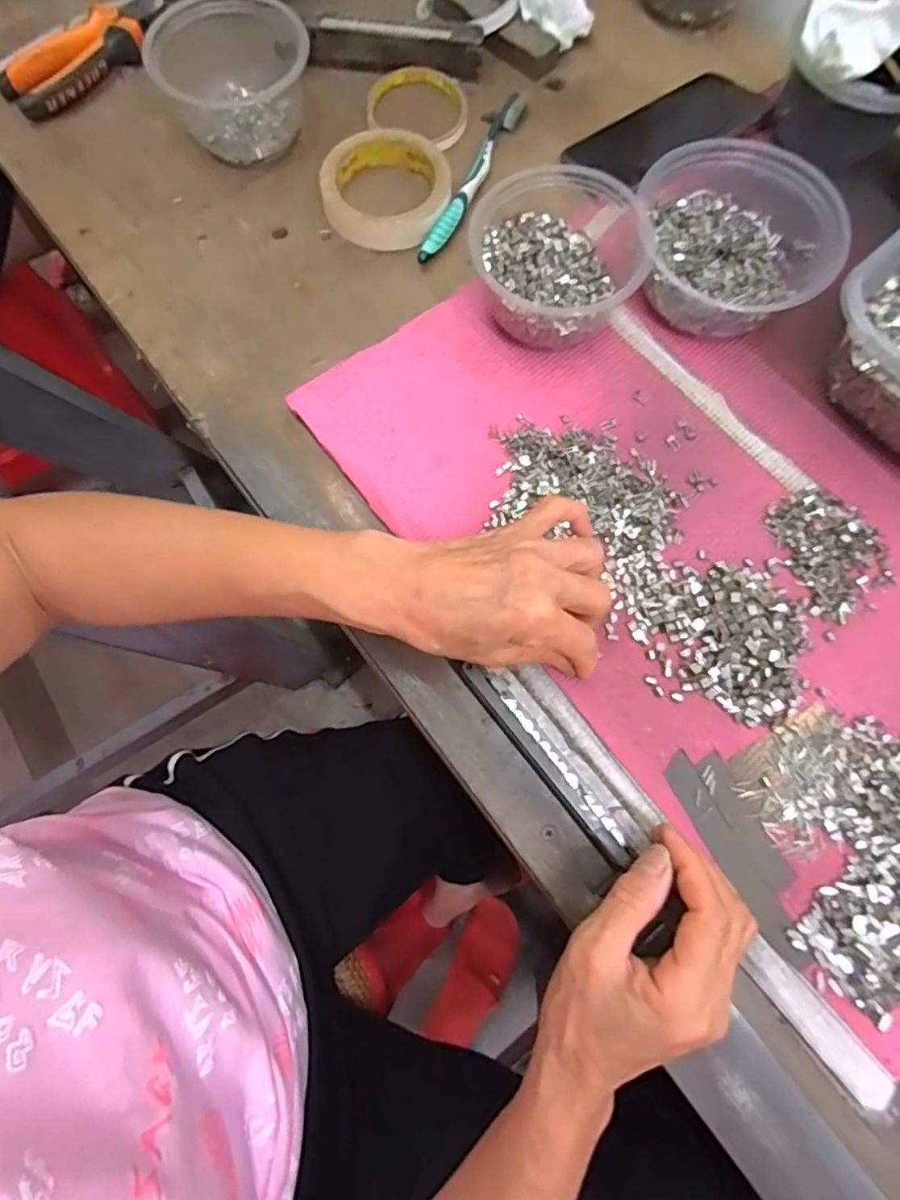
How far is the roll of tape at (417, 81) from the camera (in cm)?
49.6
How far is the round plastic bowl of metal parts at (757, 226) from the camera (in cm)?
41.1
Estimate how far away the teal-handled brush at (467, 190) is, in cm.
47.4
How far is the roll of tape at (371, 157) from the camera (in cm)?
45.9
